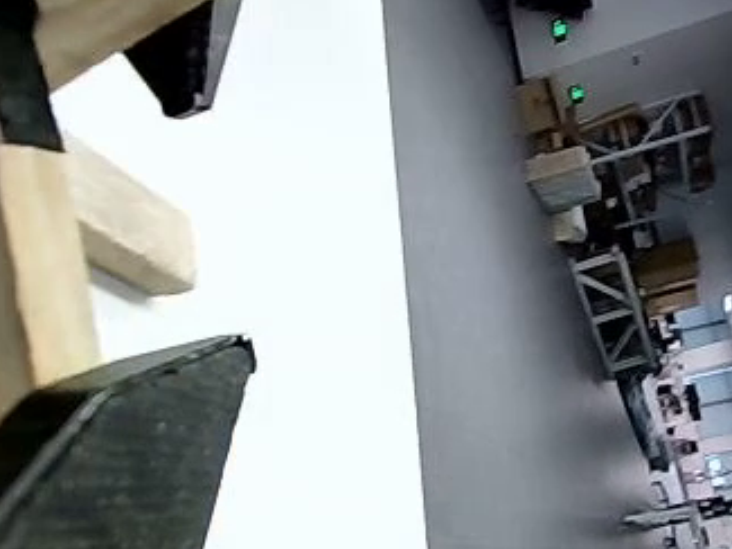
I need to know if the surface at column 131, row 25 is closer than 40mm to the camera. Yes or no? no
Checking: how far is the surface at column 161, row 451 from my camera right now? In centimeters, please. 7.9cm
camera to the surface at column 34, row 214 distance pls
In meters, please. 0.088m
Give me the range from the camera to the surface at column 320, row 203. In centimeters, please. 46.4cm
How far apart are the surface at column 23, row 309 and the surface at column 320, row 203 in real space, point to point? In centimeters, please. 38.3cm
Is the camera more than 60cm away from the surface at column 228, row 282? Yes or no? no
